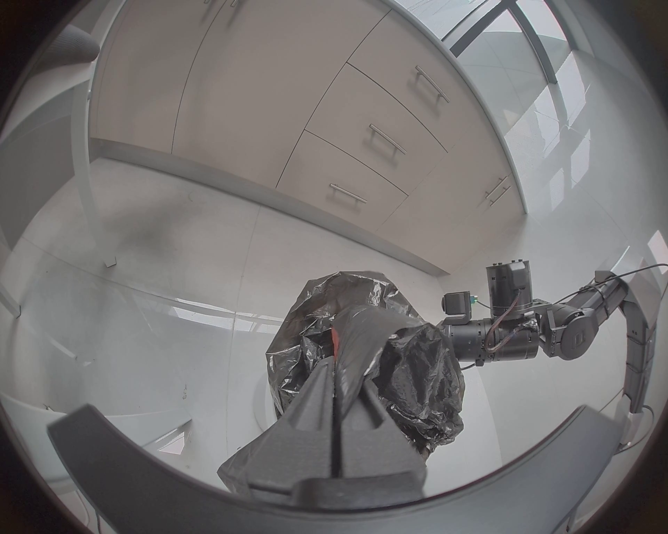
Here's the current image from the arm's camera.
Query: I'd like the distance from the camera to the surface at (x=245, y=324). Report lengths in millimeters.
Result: Around 377mm
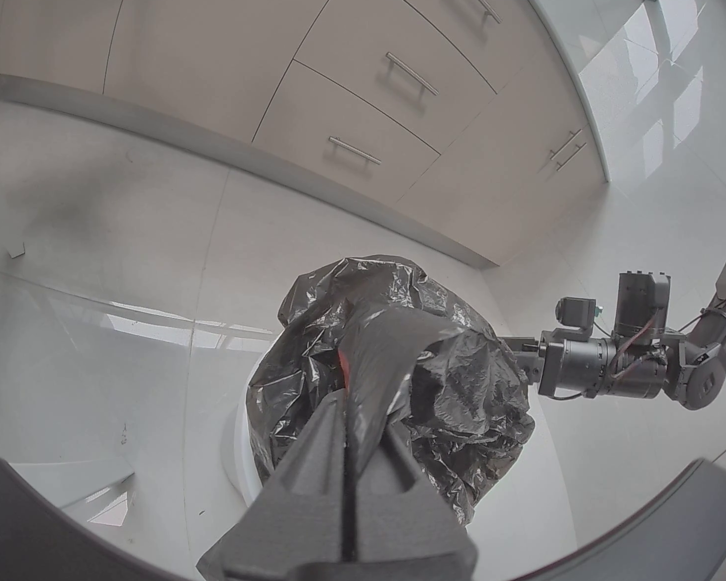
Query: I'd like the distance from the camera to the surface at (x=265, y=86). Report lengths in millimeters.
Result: Around 408mm
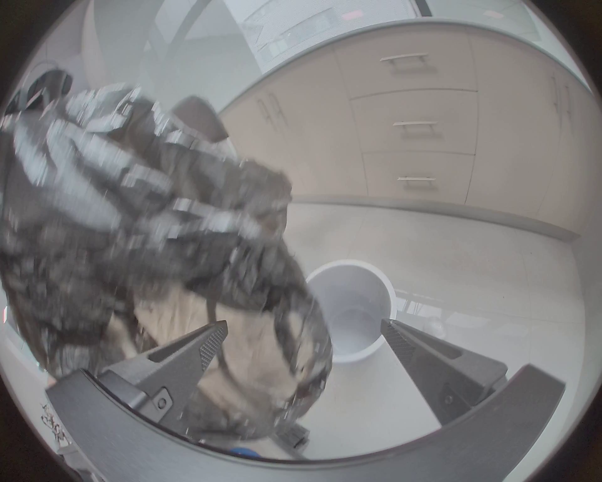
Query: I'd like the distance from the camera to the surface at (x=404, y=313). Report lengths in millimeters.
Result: Around 460mm
